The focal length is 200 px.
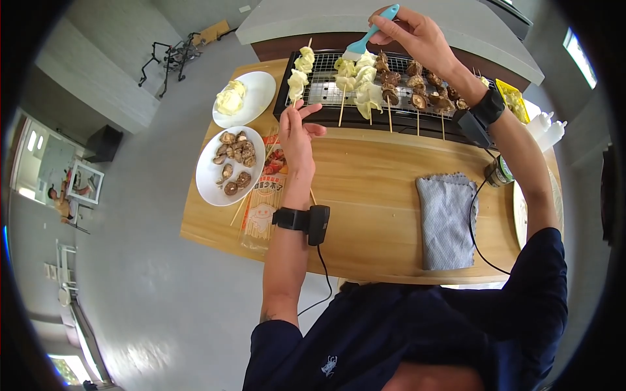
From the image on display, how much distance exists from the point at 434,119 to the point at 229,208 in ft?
1.645

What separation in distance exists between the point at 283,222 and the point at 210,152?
295 millimetres

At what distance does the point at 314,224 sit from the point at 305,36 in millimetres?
615

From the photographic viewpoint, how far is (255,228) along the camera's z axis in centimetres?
41.2

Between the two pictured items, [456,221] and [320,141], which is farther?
[320,141]

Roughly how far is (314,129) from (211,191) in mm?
293

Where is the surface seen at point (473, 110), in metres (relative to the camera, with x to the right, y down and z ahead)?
(0.234, -0.122, 0.199)

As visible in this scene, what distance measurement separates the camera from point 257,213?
0.414 meters

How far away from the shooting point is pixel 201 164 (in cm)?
46.4

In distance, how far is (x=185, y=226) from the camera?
1.544ft

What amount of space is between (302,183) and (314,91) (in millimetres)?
330

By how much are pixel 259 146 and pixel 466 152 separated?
490 mm

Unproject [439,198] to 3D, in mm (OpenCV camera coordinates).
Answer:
(261, 7, 347)

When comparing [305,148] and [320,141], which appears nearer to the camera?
[305,148]

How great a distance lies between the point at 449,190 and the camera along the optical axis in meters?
0.348

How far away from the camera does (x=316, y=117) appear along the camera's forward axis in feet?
1.628

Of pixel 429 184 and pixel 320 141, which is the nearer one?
pixel 429 184

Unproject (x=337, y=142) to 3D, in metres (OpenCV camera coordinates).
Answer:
(0.058, -0.115, 0.430)

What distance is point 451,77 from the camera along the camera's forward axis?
0.183 metres

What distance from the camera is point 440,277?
11.89 inches

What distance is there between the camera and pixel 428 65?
190 millimetres
